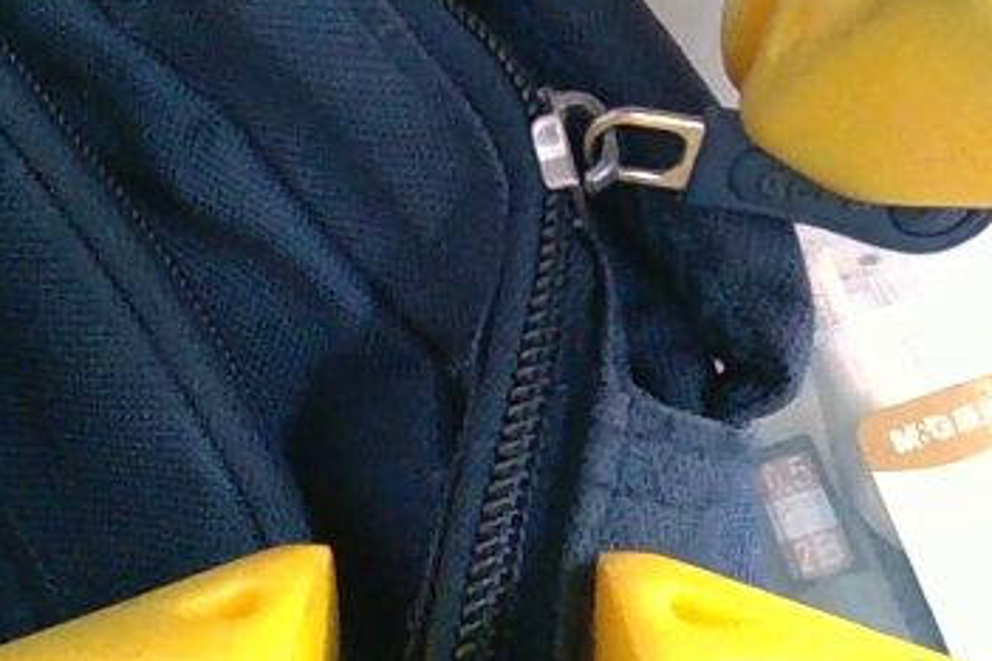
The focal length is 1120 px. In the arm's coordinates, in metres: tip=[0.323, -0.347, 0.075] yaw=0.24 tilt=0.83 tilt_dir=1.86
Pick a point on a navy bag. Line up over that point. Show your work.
Navy bag: pixel (66, 233)
Spot straight below the gripper: (462, 606)
Error right in the picture ≈ -0.039 m
Error up in the picture ≈ 0.034 m
Picture right, in the arm's axes = (cos(yaw), sin(yaw)) = (cos(0.24), sin(0.24)) = (0.971, 0.238)
Picture up, in the arm's axes = (-sin(yaw), cos(yaw)) = (-0.238, 0.971)
Move = error right * picture right + error up * picture up = -0.039 * (0.971, 0.238) + 0.034 * (-0.238, 0.971) = (-0.046, 0.024) m
Target = tip + move = (0.323, -0.347) + (-0.046, 0.024) = (0.277, -0.323) m
Distance to move = sqrt((-0.046)^2 + 0.024^2) = 0.052 m
Lined up before moving (within 0.02 m)? 0.052 >= 0.02, so no
